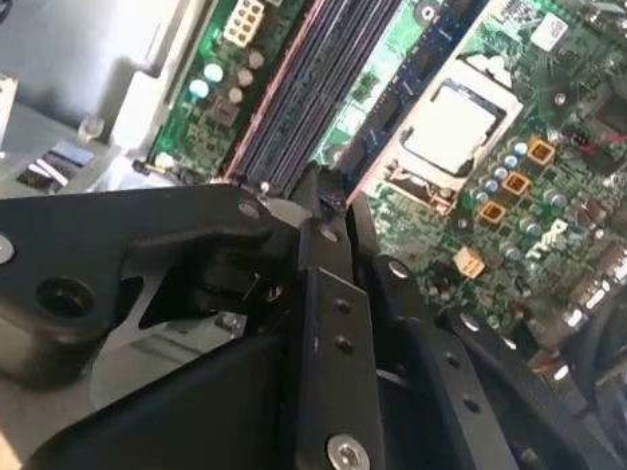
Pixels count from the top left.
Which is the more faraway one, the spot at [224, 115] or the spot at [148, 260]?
The spot at [224, 115]
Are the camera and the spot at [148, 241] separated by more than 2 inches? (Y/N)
Y
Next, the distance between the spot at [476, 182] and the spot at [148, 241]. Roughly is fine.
8 inches
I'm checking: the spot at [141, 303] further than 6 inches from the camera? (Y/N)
N
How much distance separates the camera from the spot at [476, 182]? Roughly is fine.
10 inches
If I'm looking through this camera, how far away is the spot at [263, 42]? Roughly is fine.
9 inches
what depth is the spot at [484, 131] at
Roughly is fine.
10 inches
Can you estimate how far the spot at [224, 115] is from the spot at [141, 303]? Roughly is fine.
6 inches
